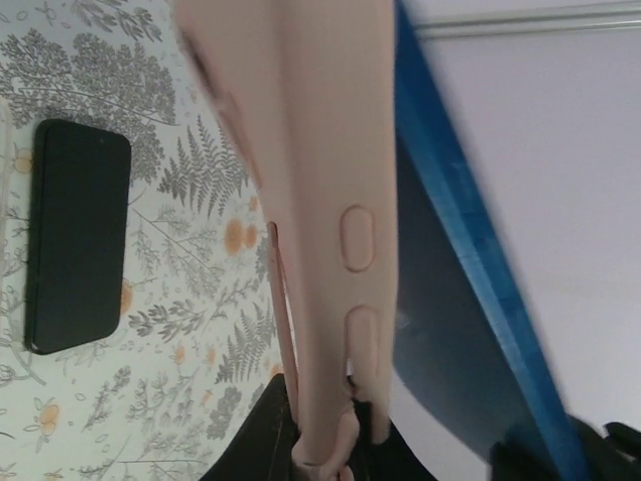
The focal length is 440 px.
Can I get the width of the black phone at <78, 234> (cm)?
6.7 cm.

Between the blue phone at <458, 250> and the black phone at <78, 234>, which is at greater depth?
The black phone.

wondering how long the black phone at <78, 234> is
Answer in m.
0.146 m.

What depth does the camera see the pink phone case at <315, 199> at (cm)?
4.8 cm.

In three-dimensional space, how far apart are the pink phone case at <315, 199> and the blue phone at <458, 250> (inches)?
0.8 in.

